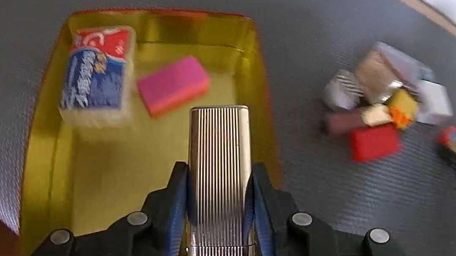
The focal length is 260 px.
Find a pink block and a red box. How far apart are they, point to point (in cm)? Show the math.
Pink block: pixel (181, 81), depth ≈ 25.3 cm
Red box: pixel (372, 142), depth ≈ 26.4 cm
Offset in the image plane ≈ 22.7 cm
Depth offset = 26.4 - 25.3 = 1.1 cm
Straight-line distance = √(offset in the image plane² + depth offset²) = √(22.7² + 1.1²) = 22.7 cm
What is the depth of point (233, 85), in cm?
27.5
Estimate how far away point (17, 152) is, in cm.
21.5
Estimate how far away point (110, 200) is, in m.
0.212
